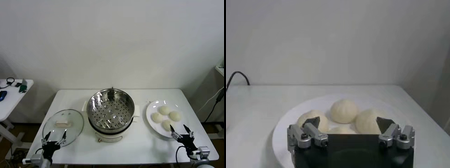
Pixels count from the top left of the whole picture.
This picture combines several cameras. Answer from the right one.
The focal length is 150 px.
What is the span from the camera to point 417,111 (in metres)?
0.480

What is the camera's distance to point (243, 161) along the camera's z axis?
0.297 meters

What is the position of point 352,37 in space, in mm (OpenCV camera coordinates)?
(54, -171, 553)

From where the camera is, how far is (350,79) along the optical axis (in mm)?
616

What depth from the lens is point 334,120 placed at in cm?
39.2

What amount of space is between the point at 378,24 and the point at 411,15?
0.121 m

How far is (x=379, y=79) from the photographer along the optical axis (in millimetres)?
614

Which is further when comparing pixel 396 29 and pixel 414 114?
pixel 396 29

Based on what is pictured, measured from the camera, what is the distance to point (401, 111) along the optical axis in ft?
1.570

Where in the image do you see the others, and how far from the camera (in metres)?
(344, 110), 0.373 metres

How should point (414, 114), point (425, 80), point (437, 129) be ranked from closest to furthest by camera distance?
1. point (437, 129)
2. point (414, 114)
3. point (425, 80)

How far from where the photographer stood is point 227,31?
55.5cm

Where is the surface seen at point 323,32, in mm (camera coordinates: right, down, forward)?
(-55, -189, 547)

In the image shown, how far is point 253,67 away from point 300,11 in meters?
0.291

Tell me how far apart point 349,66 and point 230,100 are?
44.1 centimetres

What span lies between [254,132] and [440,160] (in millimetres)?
432

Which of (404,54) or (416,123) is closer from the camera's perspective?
(416,123)

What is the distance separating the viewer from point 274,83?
0.626m
